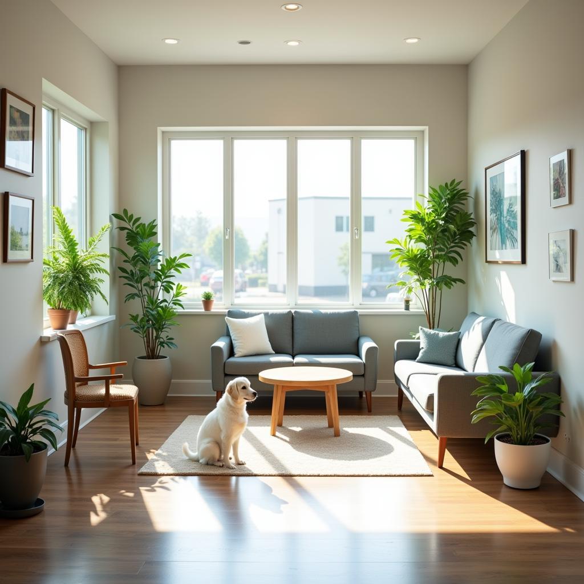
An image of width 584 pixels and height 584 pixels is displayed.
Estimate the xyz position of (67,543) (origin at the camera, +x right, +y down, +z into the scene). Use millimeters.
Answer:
(-1084, 1214, 3135)

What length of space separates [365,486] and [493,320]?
1.90 m

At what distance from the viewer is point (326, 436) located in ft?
16.5

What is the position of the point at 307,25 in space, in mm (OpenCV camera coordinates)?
(128, -2181, 5309)

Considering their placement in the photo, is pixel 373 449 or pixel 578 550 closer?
pixel 578 550

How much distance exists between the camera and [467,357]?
17.3 ft

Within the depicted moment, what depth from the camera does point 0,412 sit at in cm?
343

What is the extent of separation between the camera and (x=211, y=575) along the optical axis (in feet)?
9.20

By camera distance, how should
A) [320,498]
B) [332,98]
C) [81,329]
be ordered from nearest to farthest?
[320,498], [81,329], [332,98]

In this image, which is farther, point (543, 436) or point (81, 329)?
point (81, 329)

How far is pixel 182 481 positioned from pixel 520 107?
3644mm

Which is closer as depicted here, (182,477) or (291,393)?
(182,477)

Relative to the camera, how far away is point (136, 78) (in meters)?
6.49

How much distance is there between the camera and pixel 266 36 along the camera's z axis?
5586mm

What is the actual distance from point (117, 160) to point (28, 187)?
2.18 m

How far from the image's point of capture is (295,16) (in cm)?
509

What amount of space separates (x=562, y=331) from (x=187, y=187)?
410 cm

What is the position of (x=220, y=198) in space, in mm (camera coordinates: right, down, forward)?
(-748, -975, 6785)

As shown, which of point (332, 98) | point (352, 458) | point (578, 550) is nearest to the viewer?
point (578, 550)

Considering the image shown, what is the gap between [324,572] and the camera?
282cm

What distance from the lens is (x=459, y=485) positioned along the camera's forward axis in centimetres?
398

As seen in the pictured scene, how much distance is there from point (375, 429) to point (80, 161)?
358 cm

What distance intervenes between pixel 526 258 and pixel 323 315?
7.29 ft
